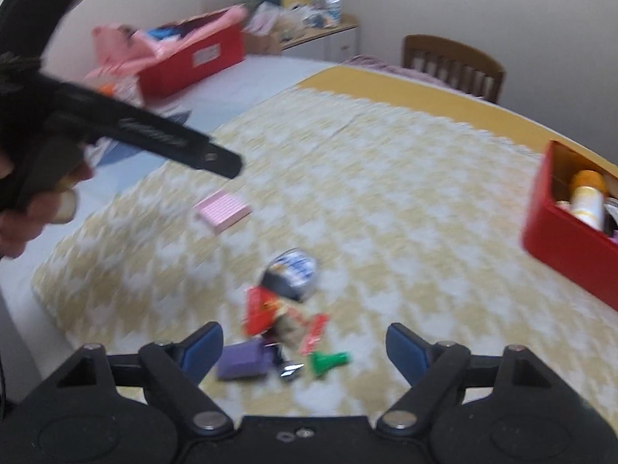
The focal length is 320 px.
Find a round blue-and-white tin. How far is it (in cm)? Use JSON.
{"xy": [291, 272], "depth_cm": 24.1}
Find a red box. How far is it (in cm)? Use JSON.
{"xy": [581, 260], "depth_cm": 22.6}
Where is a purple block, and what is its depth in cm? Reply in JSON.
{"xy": [242, 362], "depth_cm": 19.1}
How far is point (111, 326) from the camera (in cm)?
22.6
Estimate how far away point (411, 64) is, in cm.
111.2
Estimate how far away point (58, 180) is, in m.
0.152
